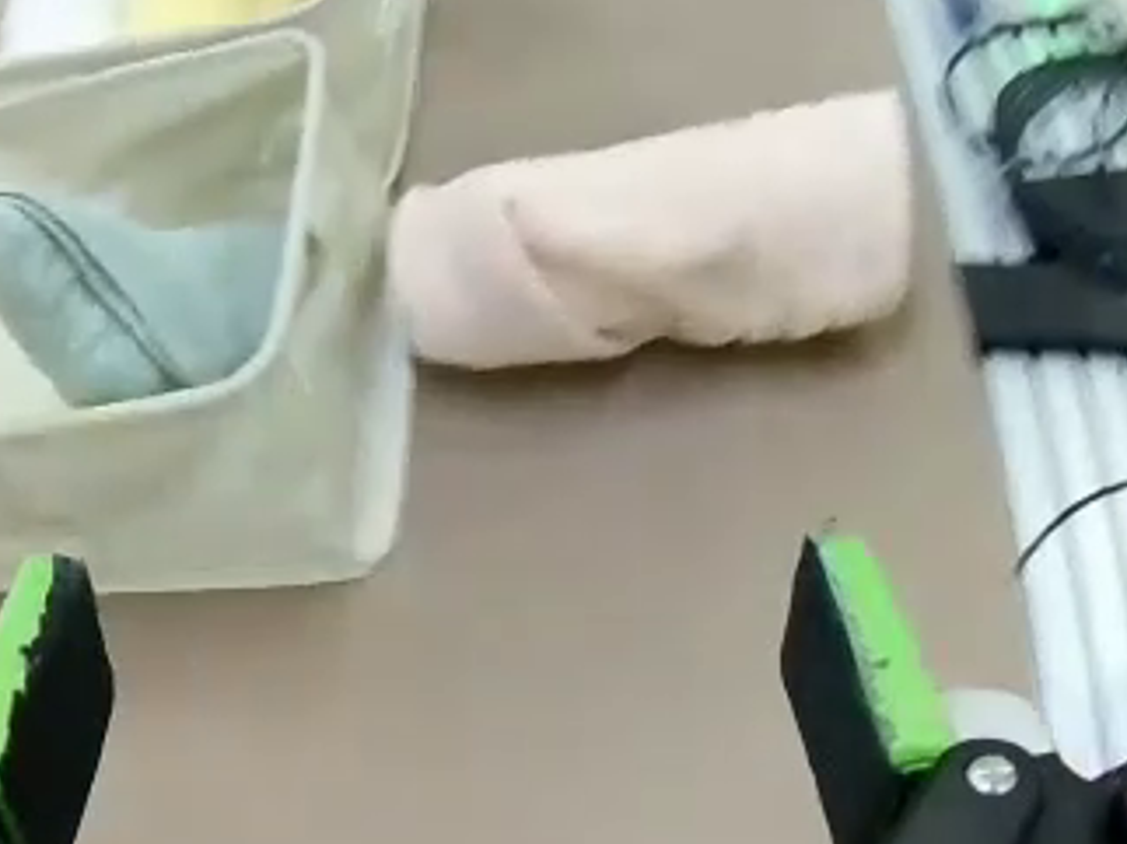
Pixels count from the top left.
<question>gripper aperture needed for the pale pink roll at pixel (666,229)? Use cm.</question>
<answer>9</answer>
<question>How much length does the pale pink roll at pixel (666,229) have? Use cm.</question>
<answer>24</answer>
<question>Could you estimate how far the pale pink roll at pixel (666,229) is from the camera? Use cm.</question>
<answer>54</answer>
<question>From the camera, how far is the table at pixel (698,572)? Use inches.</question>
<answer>20</answer>
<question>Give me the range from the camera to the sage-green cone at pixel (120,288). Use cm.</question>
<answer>48</answer>
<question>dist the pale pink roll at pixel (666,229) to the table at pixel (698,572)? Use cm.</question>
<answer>15</answer>
